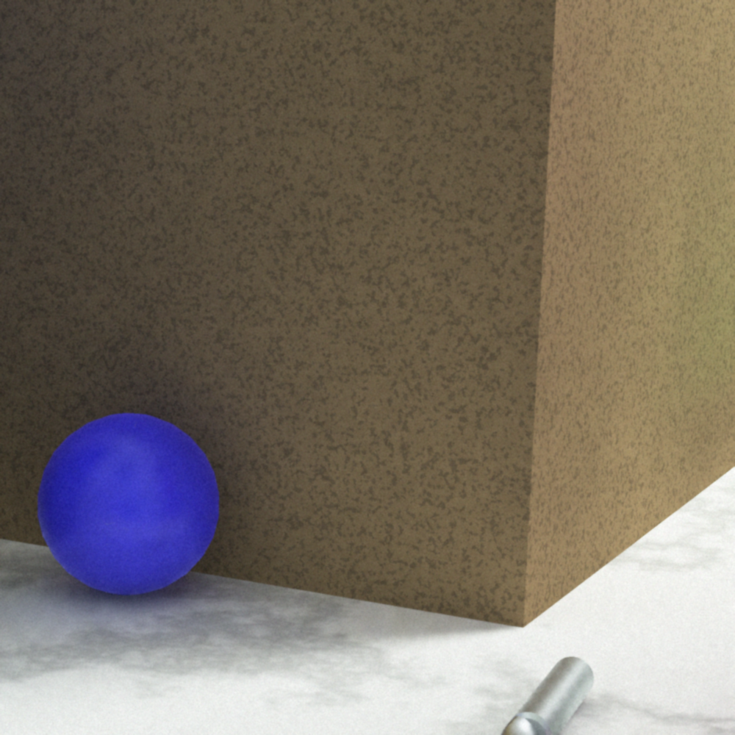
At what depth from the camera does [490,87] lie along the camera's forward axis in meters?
0.451

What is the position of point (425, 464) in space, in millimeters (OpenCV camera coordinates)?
(13, 22, 472)

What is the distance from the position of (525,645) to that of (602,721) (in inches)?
1.90

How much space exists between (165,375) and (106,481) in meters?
0.045

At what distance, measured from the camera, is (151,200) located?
1.613 ft

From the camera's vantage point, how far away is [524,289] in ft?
1.492

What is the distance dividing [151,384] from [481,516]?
0.091 m

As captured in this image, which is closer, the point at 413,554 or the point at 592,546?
the point at 413,554

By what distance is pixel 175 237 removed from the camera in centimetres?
49.1

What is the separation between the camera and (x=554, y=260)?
18.09 inches

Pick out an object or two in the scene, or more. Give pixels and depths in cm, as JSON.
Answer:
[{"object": "ball", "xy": [128, 503], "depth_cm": 46.0}]

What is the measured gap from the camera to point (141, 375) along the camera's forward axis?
501mm

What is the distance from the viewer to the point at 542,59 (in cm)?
44.5

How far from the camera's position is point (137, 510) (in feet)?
1.509

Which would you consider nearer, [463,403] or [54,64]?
[463,403]

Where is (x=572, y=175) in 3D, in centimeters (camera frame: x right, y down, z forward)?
(4.7, -4.4, 46.5)

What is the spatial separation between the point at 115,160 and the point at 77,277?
3.2 centimetres
